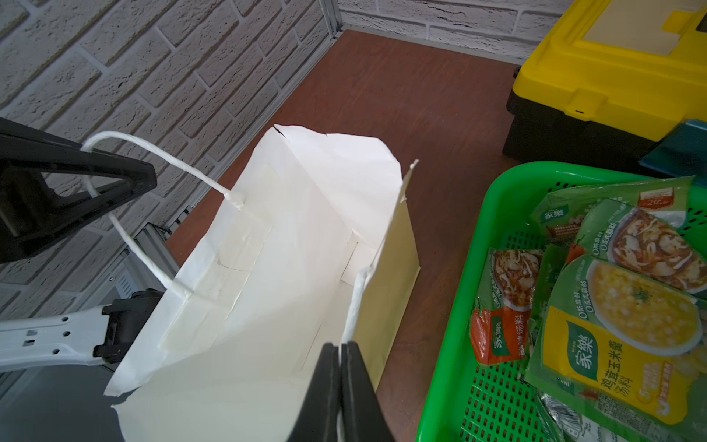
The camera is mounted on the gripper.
extra camera distance point [452, 216] compared to the green basket near [493, 195]	4.1 inches
point [283, 258] or point [460, 186] farther away	Point [460, 186]
viewer distance to point [260, 167]	9.1 inches
